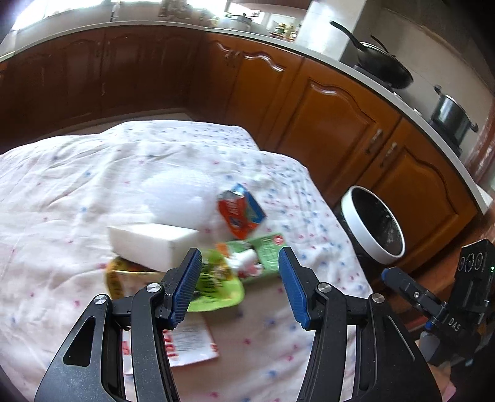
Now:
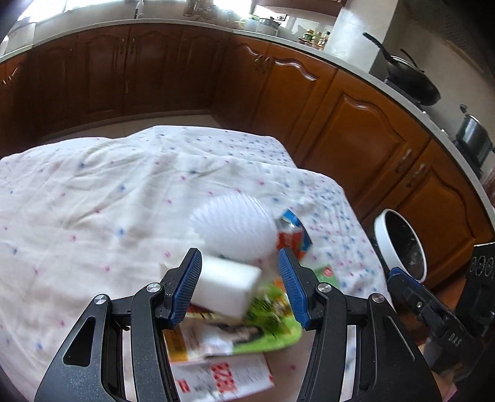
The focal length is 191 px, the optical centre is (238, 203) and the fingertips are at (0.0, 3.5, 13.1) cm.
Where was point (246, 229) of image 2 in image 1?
[190, 199]
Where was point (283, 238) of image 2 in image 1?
[227, 206]
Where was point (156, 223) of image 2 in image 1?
[114, 201]
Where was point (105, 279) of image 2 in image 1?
[69, 251]
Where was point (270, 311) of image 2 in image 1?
[207, 274]
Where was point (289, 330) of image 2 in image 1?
[229, 293]
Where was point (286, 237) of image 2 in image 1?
[230, 205]
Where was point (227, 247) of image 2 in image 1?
[171, 215]
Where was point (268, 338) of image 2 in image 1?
[204, 300]
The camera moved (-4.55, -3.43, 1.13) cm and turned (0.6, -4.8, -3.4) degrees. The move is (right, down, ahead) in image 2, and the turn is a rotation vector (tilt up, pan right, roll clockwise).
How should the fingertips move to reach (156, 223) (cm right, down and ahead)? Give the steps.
In image 1: (114, 201)
Lens distortion: too large to triangulate
Estimated depth ≈ 21.5 cm
Right of the camera ≈ -9.9 cm
Down from the camera ≈ 2.5 cm
From the fingertips = (right, down, depth) - fingertips = (-9.9, 2.5, 21.5) - (0.0, 3.5, 13.1) = (-9.9, -1.0, 8.4) cm
If I closed now, would that point be between the fingertips? no
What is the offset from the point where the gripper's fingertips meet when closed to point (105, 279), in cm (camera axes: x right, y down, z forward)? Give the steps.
In image 1: (69, 251)
Lens distortion: too large to triangulate
Estimated depth ≈ 15.2 cm
Right of the camera ≈ -13.8 cm
Down from the camera ≈ 8.0 cm
From the fingertips = (right, down, depth) - fingertips = (-13.8, 8.0, 15.2) - (0.0, 3.5, 13.1) = (-13.8, 4.5, 2.1) cm
If I closed now, would that point be between the fingertips? no
